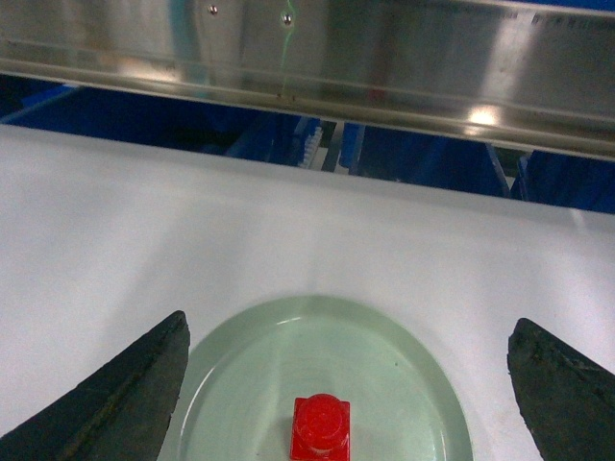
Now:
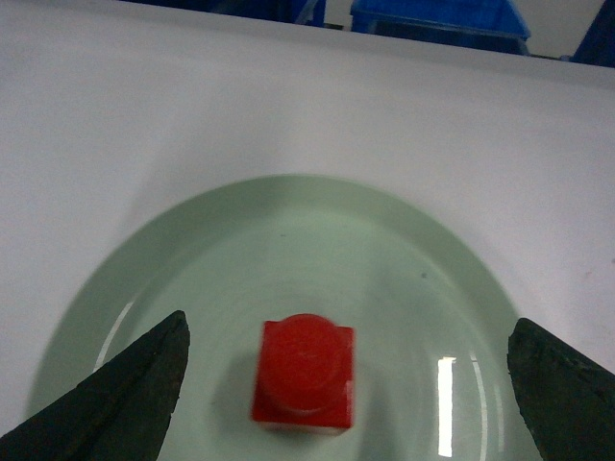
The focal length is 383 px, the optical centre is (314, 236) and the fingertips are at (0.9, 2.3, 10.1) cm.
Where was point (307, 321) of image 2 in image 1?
[323, 398]
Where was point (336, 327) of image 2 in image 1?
[340, 401]
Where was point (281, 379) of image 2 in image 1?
[309, 432]
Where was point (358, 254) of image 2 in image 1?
[353, 348]
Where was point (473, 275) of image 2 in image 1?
[428, 364]
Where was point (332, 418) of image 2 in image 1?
[338, 456]
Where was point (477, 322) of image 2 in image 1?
[431, 396]
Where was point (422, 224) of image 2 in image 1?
[395, 328]
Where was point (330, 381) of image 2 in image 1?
[336, 433]
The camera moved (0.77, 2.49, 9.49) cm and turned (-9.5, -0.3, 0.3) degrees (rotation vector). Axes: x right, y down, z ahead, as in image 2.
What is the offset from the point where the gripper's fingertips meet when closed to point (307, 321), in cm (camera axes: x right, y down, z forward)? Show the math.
Match in image 1: (323, 398)
Lens distortion: small
With the camera's turn undone = (323, 398) rotated by (9.5, 0.3, -0.3) degrees = (325, 327)
Disparity in x = 325 - 307 = 18 px
Pixels from centre = 325 - 314 = 11 px
Depth = (focal length * move right - pixels from centre * move ahead) / disparity = (383 * 0.77 - 11 * 9.49) / 18 = (294.91 - 104.39) / 18 = 190.52 / 18 = 10.6 cm
Right of the camera = (x - centre x) * depth / focal length = (307 - 314) * 10.6 / 383 = -0.2 cm
Down from the camera = (y - centre y) * depth / focal length = (321 - 236) * 10.6 / 383 = 2.4 cm
From the fingertips = (right, down, depth) - fingertips = (-0.2, 2.4, 10.6) - (0.9, 2.3, 10.1) = (-1.1, 0.1, 0.5) cm
Between the fingers? yes
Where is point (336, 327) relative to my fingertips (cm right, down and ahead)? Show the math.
Match in image 1: (340, 401)
Lens distortion: small
With the camera's turn undone = (340, 401) rotated by (9.5, 0.3, -0.3) degrees = (341, 330)
Disparity in x = 341 - 336 = 5 px, too small to triangulate
Depth ≈ 10.6 cm
Right of the camera = (x - centre x) * depth / focal length = (336 - 314) * 10.6 / 383 = 0.6 cm
Down from the camera = (y - centre y) * depth / focal length = (327 - 236) * 10.6 / 383 = 2.5 cm
From the fingertips = (right, down, depth) - fingertips = (0.6, 2.5, 10.6) - (0.9, 2.3, 10.1) = (-0.3, 0.2, 0.5) cm
Between the fingers? yes
